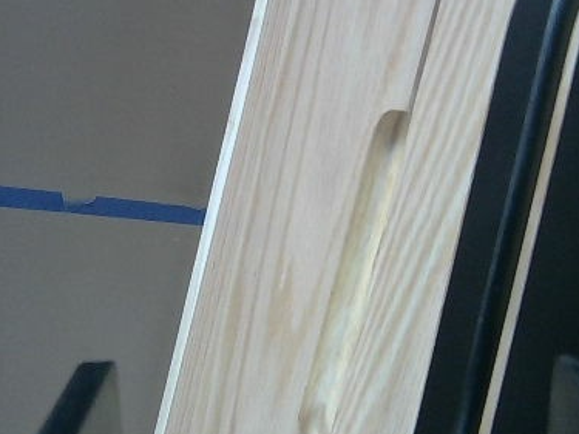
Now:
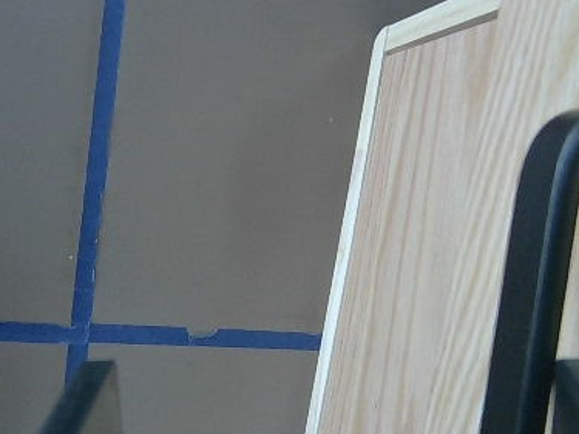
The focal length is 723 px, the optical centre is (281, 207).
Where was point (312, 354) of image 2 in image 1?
[194, 227]
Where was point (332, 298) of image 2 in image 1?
[218, 172]
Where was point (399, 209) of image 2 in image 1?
[291, 75]
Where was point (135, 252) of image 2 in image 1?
[5, 107]
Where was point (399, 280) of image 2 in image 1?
[286, 147]
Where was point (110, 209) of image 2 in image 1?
out of view
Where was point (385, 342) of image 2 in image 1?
[268, 210]
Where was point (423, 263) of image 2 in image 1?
[312, 127]
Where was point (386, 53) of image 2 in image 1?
out of view
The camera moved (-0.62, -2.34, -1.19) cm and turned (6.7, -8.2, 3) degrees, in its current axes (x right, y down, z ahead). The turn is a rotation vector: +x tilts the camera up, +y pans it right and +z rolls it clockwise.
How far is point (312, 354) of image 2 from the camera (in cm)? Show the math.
Match in image 1: (194, 227)
Lens distortion: small
Corrected for the turn = (194, 227) rotated by (-6.7, 8.2, -3) degrees = (301, 314)
Disparity in y = 314 - 354 = -40 px
Pixels from centre = 314 - 207 = 107 px
Depth = (focal length * move down - pixels from centre * move ahead) / disparity = (723 * (-2.34) - 107 * (-1.19)) / (-40) = (-1691.82 - (-127.33)) / (-40) = -1564.49 / (-40) = 39.1 cm
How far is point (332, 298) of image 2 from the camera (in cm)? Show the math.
Match in image 1: (218, 172)
Lens distortion: small
Corrected for the turn = (218, 172) rotated by (-6.7, 8.2, -3) degrees = (322, 257)
Disparity in y = 257 - 298 = -41 px
Pixels from centre = 257 - 207 = 50 px
Depth = (focal length * move down - pixels from centre * move ahead) / disparity = (723 * (-2.34) - 50 * (-1.19)) / (-41) = (-1691.82 - (-59.5)) / (-41) = -1632.32 / (-41) = 39.8 cm
